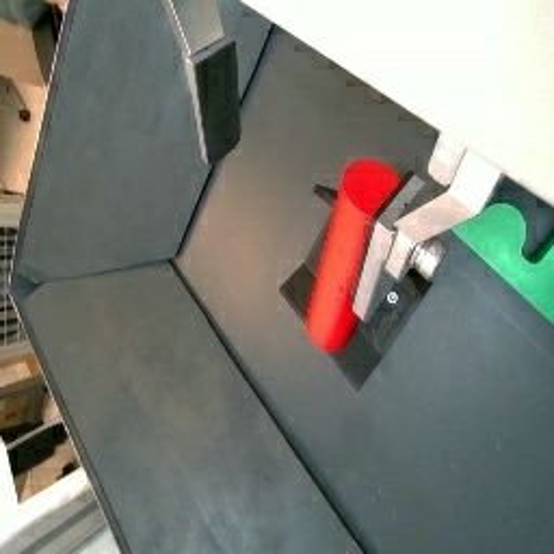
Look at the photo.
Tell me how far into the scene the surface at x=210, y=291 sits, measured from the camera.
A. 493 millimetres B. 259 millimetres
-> A. 493 millimetres
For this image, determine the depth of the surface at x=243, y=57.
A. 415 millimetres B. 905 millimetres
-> A. 415 millimetres
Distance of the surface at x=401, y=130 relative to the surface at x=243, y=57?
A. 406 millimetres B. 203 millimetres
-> B. 203 millimetres
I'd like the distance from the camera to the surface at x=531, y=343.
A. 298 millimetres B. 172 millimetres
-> A. 298 millimetres
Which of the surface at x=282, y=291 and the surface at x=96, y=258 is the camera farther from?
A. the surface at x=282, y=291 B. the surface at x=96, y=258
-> B. the surface at x=96, y=258
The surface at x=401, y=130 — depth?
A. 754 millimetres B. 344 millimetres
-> B. 344 millimetres
